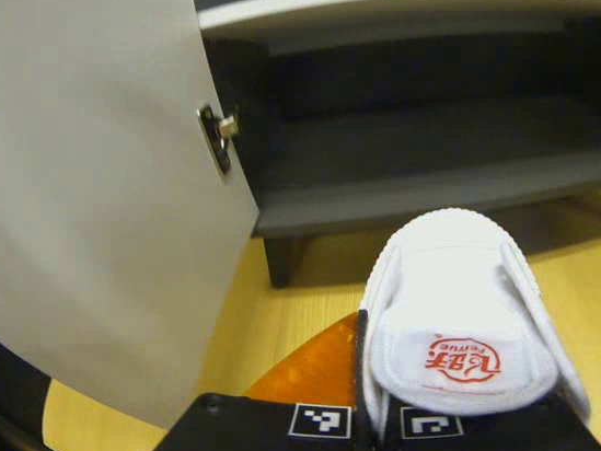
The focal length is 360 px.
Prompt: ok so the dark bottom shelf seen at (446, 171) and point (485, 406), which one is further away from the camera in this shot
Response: The dark bottom shelf seen at (446, 171)

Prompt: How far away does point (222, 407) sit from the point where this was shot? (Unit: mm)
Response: 81 mm

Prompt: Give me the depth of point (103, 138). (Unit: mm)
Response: 152 mm

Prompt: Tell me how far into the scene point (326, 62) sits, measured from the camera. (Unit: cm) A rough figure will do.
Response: 43 cm

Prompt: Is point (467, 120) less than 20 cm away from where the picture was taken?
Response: No

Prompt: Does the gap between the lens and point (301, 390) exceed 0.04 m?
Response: Yes

